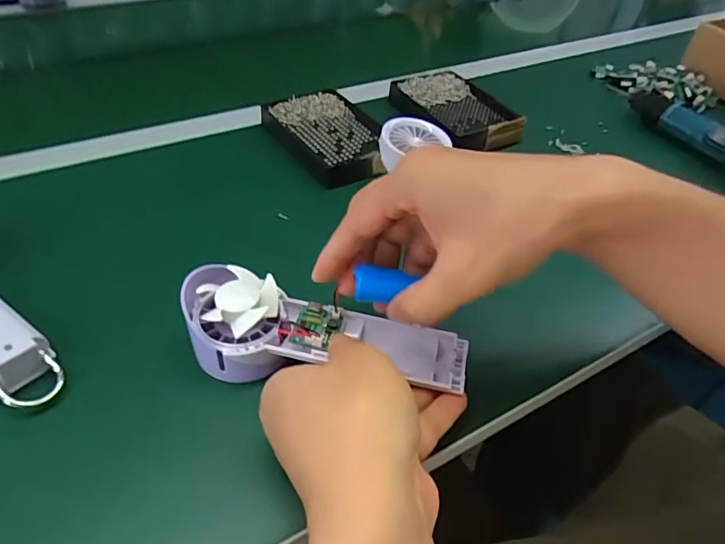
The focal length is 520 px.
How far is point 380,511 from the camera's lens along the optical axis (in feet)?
0.607

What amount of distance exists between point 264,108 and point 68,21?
475 millimetres

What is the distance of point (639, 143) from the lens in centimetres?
58.9

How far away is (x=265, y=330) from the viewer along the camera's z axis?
31.9cm

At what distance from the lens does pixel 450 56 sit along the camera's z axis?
1482mm

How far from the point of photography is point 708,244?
0.261 m

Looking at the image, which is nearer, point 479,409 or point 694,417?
point 479,409

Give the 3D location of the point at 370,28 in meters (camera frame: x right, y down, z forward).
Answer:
(0.017, -0.538, 1.144)

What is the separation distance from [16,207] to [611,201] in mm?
499

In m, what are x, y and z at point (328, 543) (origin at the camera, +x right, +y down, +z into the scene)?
(-0.012, 0.094, 0.178)

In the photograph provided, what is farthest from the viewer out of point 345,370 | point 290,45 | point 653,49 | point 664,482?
point 290,45

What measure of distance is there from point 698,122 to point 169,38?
82.2 cm

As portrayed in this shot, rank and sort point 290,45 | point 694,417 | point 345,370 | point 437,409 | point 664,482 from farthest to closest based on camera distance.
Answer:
point 290,45, point 694,417, point 664,482, point 437,409, point 345,370

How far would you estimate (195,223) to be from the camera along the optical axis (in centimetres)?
52.6

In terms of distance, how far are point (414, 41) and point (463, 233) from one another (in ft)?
3.803

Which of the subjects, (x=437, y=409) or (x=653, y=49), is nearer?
(x=437, y=409)

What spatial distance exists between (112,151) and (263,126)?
15.0 cm

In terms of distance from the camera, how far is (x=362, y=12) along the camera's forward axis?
109.5cm

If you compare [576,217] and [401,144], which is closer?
[576,217]

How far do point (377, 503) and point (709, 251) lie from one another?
8.28 inches

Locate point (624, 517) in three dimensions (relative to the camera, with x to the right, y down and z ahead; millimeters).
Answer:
(210, 196, 413)

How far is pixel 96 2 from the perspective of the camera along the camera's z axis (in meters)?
0.808

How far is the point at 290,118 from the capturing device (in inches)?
20.94
